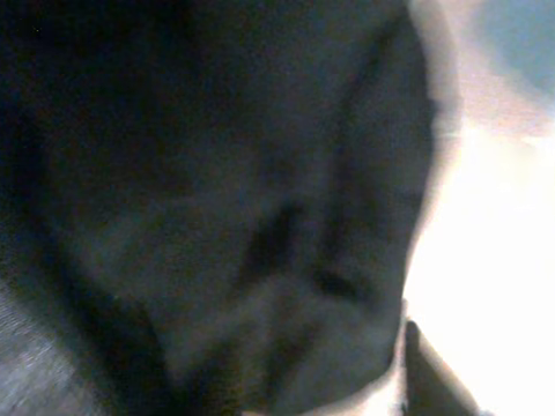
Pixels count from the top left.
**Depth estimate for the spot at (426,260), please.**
Around 25.4 centimetres

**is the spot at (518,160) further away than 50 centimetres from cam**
Nope

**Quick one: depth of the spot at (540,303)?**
Around 26.1 centimetres

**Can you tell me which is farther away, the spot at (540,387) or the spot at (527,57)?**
The spot at (540,387)

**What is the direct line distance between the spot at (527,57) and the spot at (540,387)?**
Around 26.1 centimetres

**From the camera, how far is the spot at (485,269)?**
Around 25.4 centimetres

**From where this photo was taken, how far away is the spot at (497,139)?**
Around 22.1 centimetres

